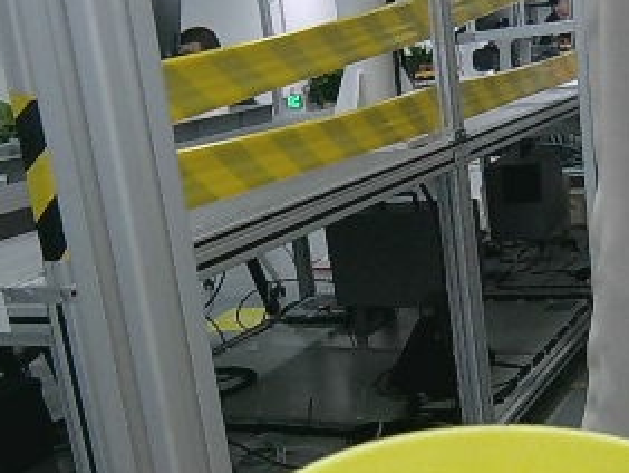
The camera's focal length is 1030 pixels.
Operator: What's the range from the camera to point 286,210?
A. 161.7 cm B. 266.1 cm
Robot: A
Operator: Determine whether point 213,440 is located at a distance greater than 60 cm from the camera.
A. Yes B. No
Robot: B
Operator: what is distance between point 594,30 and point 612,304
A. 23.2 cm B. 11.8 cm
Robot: A
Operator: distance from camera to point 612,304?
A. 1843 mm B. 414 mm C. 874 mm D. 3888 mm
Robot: C
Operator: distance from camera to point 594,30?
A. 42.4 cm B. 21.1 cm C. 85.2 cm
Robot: C
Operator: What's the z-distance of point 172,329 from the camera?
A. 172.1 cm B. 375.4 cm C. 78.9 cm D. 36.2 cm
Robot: D
